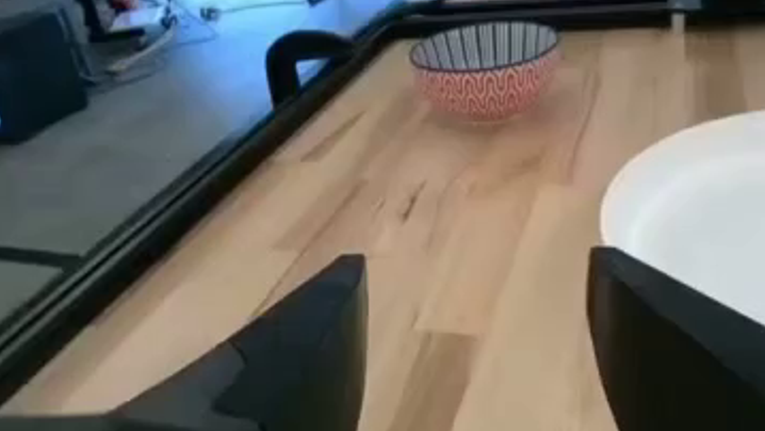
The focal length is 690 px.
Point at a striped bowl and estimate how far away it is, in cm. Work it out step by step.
Location: (484, 86)
Opposite edges: (416, 71), (552, 71)
Span in the image = 552 − 416 = 136 px
True span ≈ 10.8 cm
Distance from the camera = focal length × true span / span in the image = 690 × 10.8 / 136 = 54.8 cm
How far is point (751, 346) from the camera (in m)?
0.072
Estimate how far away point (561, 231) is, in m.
0.401
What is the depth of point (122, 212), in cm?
229.3
